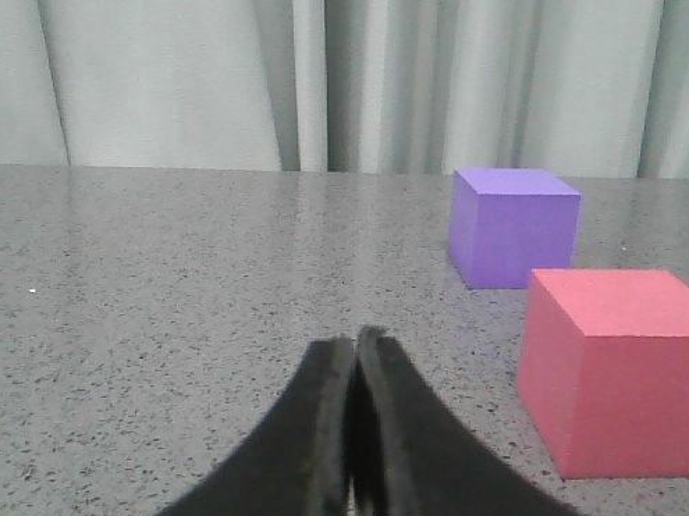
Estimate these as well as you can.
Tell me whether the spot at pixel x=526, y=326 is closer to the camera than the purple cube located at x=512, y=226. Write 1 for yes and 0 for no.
1
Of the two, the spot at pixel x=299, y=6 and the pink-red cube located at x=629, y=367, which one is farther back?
The spot at pixel x=299, y=6.
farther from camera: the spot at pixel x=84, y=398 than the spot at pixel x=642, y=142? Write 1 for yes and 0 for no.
0
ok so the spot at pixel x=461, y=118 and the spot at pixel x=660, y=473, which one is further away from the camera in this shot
The spot at pixel x=461, y=118.
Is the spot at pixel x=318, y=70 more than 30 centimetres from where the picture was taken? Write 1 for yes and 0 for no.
1
